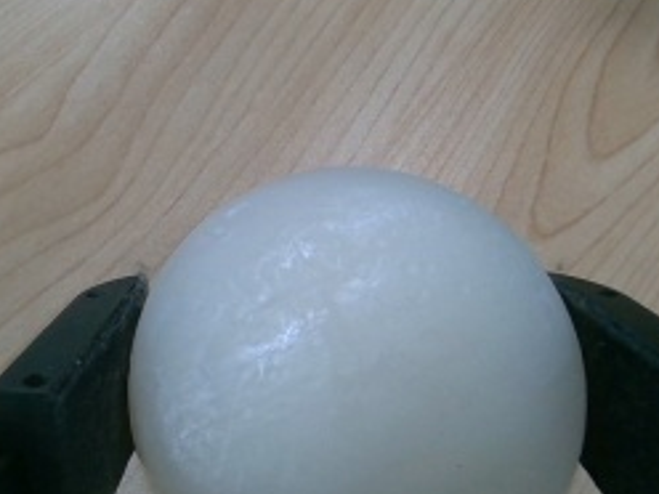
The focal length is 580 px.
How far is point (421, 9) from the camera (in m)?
0.163
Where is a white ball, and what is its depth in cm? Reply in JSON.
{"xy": [360, 378], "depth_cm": 6.9}
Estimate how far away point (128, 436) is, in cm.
8.6
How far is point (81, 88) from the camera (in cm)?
15.4
